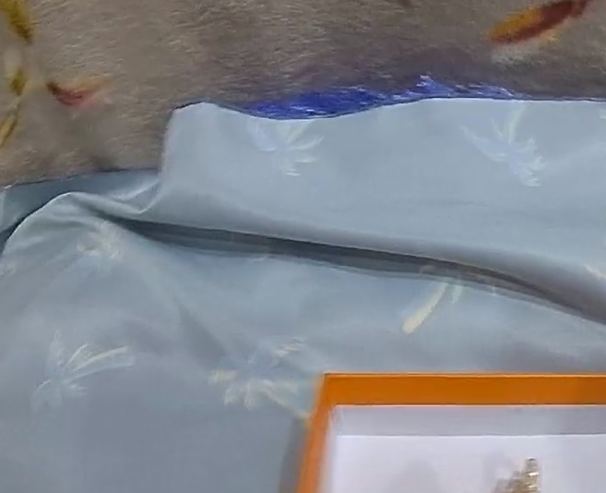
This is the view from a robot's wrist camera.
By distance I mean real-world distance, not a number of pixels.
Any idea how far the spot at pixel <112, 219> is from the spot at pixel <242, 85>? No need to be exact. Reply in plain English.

Best guess: 10 cm.

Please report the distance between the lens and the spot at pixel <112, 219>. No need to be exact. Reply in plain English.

The depth is 30 cm.

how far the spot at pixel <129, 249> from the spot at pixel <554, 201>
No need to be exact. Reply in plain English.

It's about 20 cm.

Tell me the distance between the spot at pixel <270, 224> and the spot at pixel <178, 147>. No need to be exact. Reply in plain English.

~7 cm

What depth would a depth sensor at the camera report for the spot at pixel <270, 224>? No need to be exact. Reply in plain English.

Depth: 25 cm.

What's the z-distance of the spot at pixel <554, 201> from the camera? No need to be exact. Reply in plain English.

24 cm from the camera.

